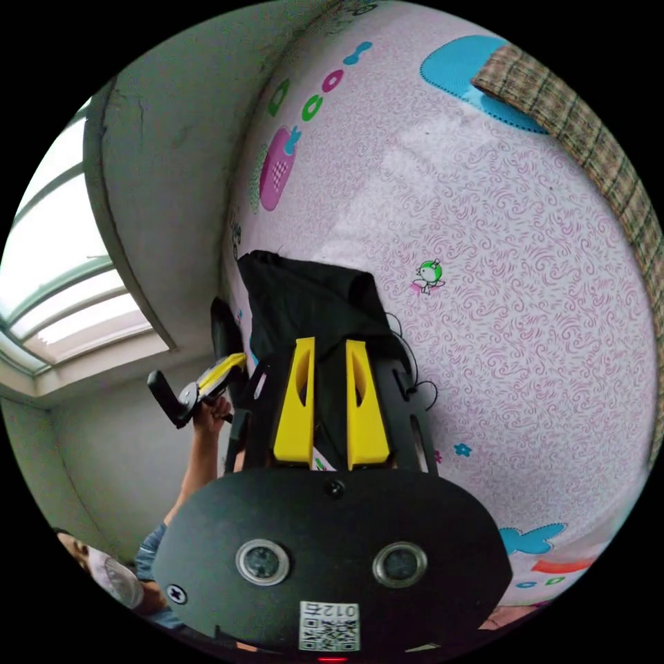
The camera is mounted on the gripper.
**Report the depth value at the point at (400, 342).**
~5 in

